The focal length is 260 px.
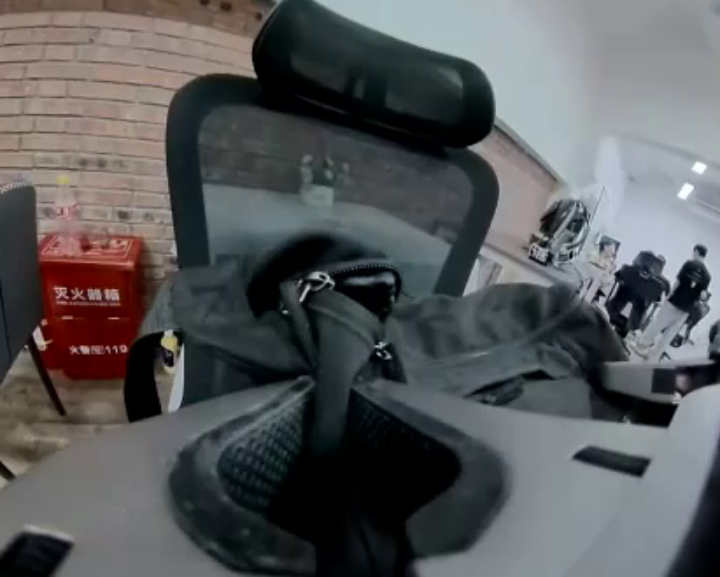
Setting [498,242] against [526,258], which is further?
[498,242]

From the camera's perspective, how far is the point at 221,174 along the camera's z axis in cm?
27.0

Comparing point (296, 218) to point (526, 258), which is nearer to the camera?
point (296, 218)

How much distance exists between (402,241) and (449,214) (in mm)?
95

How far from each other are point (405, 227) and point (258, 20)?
88.1cm

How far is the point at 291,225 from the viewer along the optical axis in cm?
33.8

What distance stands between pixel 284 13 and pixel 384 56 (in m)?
0.142

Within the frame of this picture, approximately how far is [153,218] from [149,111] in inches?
14.42

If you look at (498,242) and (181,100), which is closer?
(181,100)

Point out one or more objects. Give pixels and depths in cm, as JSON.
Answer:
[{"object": "red box", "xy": [91, 306], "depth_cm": 58.6}]

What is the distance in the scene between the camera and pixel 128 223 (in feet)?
2.252

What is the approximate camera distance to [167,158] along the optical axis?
22.9cm

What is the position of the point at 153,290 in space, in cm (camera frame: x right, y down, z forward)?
(-80.5, 2.9, 85.5)

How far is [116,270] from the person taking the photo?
1.921ft

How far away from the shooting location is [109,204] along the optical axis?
61.6 cm

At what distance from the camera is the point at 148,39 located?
16.55 inches

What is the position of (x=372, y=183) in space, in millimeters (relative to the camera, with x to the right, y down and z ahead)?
(20, -147, 353)

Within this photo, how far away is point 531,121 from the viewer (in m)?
1.400
